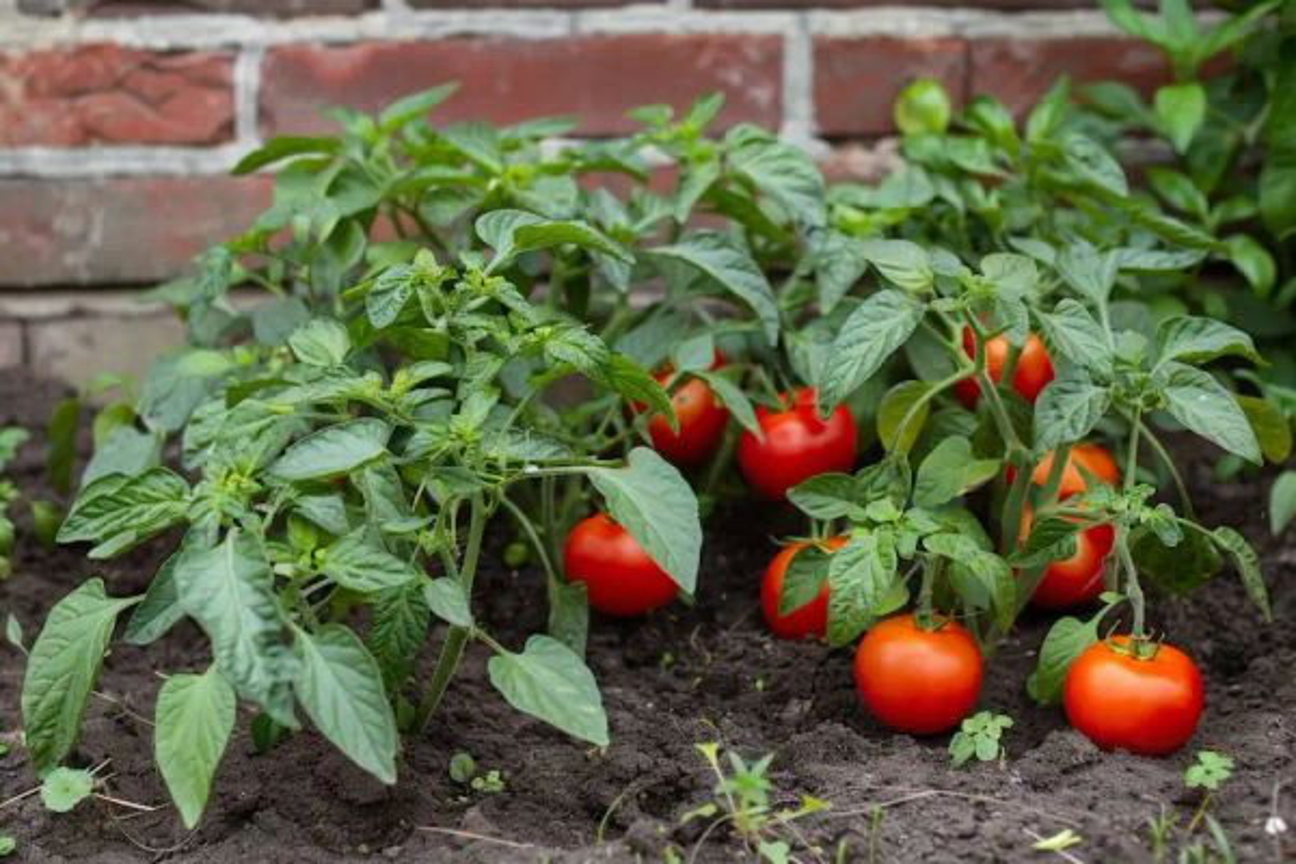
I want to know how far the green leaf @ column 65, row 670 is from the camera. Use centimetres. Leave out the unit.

118.6

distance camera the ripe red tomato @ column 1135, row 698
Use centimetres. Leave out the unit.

125.9

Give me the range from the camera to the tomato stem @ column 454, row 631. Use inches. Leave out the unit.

49.2

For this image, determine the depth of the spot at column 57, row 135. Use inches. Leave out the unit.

64.8

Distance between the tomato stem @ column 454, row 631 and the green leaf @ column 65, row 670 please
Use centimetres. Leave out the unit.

18.8

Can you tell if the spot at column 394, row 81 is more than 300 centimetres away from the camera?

no

